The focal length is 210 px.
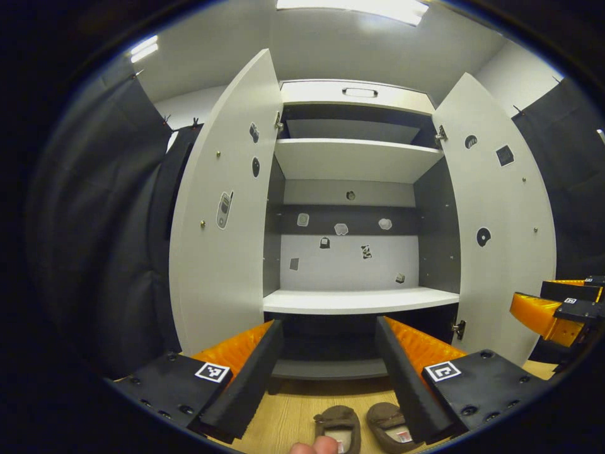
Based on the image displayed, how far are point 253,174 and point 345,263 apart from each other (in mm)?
515

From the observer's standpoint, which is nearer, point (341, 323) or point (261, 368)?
point (261, 368)

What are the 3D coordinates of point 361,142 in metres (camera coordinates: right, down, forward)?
(0.154, -0.264, 0.488)

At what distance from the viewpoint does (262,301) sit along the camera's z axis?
0.43 m

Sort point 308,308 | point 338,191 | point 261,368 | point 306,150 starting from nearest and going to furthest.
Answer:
point 261,368 → point 308,308 → point 306,150 → point 338,191

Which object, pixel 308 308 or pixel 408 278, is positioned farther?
pixel 408 278

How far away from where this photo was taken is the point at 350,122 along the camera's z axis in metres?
0.61

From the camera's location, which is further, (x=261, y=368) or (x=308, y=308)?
(x=308, y=308)

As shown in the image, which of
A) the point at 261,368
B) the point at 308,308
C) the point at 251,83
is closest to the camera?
the point at 261,368

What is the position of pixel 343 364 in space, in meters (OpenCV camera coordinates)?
(0.089, 0.398, 0.395)

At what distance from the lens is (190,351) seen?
0.15 m

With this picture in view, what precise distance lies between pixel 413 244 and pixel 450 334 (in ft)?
1.44

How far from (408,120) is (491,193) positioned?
1.413 feet

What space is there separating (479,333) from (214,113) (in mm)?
638

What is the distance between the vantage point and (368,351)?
1.474 feet

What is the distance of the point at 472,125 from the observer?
274 millimetres

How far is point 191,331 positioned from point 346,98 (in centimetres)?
71.5

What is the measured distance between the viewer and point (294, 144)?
52.5 cm

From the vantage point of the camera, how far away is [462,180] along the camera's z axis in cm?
36.2

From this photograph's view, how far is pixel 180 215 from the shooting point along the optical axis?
17.7 centimetres

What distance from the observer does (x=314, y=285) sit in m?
0.74

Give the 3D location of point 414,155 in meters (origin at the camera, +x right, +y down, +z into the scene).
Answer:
(0.324, -0.246, 0.496)

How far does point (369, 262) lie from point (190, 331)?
2.209ft
